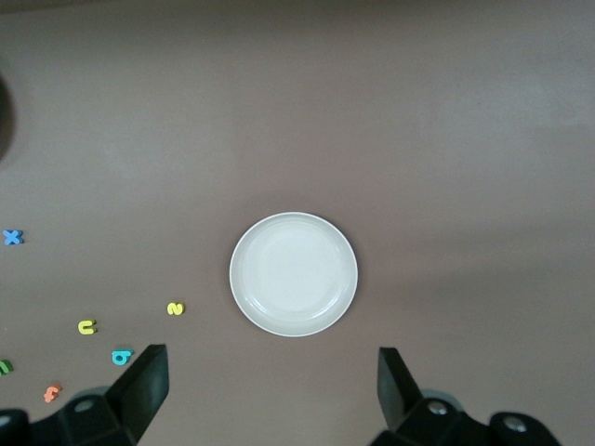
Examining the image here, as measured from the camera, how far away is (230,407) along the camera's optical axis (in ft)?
2.00

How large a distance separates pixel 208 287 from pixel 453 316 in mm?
399

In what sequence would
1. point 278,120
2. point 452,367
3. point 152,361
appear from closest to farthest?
1. point 152,361
2. point 278,120
3. point 452,367

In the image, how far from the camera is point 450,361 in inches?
23.09

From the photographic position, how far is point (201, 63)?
21.33 inches

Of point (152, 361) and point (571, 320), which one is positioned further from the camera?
point (571, 320)

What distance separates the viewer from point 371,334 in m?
0.59

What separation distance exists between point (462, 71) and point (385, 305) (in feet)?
1.24

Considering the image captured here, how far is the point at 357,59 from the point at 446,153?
19.7 centimetres

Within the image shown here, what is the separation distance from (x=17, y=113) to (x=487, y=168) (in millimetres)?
737

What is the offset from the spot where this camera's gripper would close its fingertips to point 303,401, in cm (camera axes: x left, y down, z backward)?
(-1.7, 24.0, -44.1)

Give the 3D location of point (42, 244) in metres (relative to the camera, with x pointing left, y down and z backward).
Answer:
(0.422, 0.033, -0.584)

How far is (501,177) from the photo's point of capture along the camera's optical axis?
550 mm

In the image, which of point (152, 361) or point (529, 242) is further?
point (529, 242)

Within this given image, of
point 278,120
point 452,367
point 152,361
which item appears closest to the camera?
point 152,361

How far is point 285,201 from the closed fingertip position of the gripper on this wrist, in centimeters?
41.2

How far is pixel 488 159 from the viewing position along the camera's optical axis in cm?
54.8

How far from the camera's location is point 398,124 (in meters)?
0.55

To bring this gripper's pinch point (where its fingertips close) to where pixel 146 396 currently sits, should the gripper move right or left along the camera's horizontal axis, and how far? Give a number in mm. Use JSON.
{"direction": "left", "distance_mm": 44}

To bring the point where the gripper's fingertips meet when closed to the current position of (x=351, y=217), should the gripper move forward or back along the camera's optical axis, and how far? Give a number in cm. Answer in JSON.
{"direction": "forward", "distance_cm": 40.1}

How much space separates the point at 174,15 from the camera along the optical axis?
0.53 metres

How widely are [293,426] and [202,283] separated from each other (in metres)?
0.29

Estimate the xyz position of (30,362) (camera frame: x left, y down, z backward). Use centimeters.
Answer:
(46.1, 23.7, -61.0)

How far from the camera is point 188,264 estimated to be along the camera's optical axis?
582mm

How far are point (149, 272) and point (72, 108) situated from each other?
0.931 feet

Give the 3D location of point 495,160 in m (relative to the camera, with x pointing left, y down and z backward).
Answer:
(-0.299, -0.098, -0.548)
